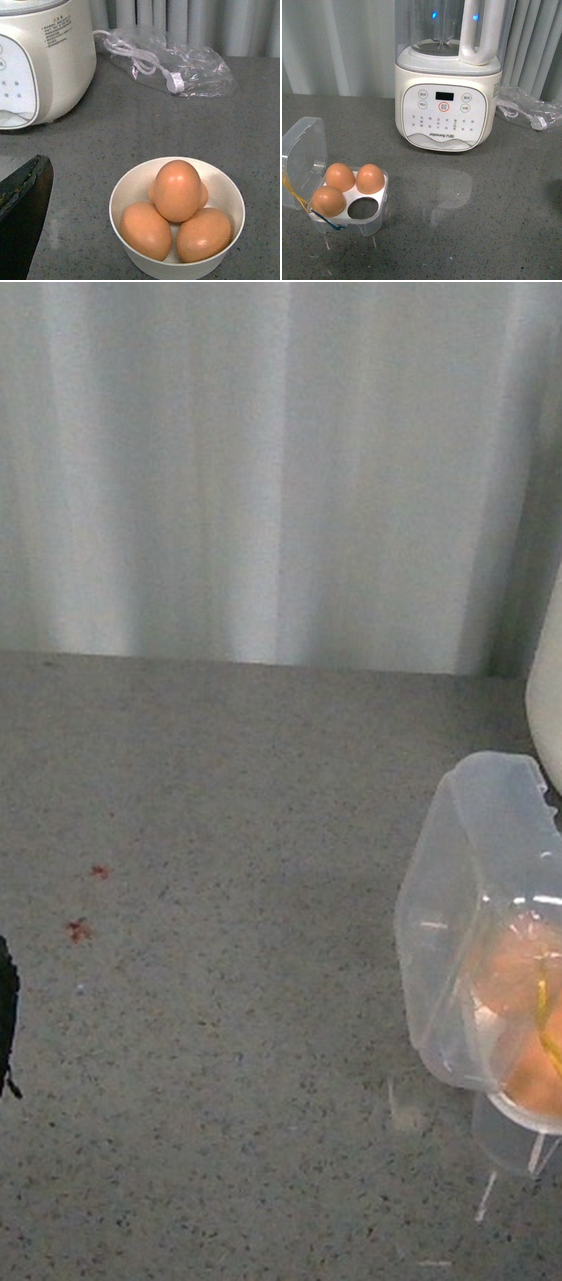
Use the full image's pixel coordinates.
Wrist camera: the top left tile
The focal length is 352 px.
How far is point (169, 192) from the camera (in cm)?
29.3
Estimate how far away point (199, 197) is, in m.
0.300
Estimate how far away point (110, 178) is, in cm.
39.9
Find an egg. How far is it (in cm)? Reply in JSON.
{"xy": [177, 190], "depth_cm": 29.2}
